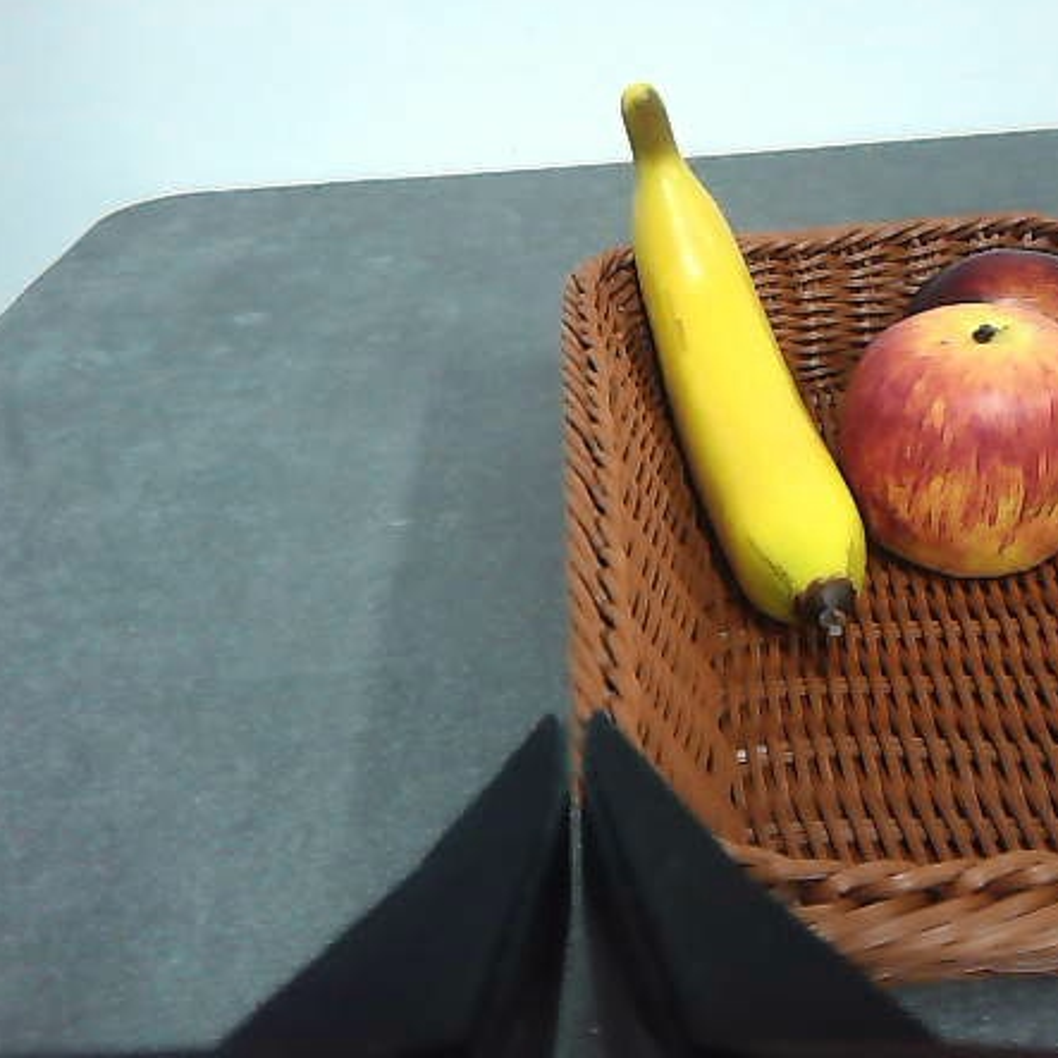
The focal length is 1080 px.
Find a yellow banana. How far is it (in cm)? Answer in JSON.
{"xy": [774, 490], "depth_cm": 28.1}
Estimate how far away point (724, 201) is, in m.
0.631
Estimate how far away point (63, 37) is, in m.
0.646
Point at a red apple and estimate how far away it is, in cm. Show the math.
Location: (975, 402)
Endpoints: (972, 304), (972, 576)
Size in pixels = 576 − 304 = 272 px
Actual size ≈ 7.5 cm
Distance from the camera = focal length × actual size ÷ size in pixels = 1080 × 7.5 ÷ 272 = 29.8 cm
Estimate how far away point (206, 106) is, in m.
0.667
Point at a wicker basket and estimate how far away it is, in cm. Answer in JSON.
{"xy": [1054, 765], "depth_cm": 25.3}
